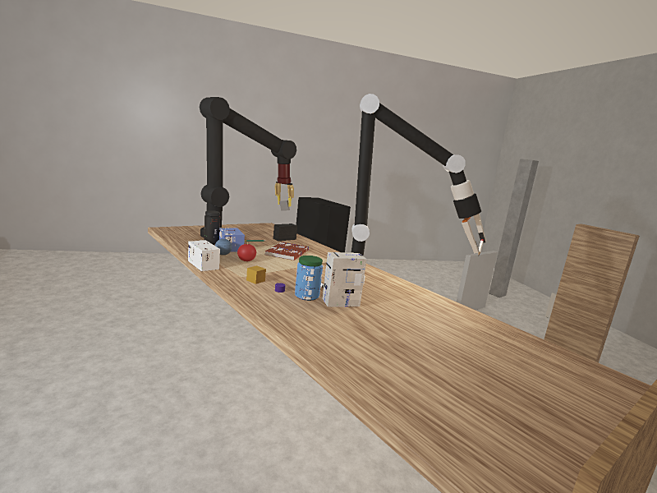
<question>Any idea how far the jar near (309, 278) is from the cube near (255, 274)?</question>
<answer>Just about 0.21 m.</answer>
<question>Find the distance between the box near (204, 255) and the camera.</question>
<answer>Somewhere near 1.32 m.</answer>
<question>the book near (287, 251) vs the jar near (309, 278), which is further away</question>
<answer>The book sits farther back.</answer>
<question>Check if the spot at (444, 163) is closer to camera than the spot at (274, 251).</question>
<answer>Yep.</answer>
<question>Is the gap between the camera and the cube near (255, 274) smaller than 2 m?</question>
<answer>Yep.</answer>
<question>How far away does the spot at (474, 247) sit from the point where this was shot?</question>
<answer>Close to 1.30 m.</answer>
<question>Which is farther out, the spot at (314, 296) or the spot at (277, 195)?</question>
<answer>The spot at (277, 195).</answer>
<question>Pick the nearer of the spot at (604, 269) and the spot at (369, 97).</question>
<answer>The spot at (369, 97) is closer.</answer>
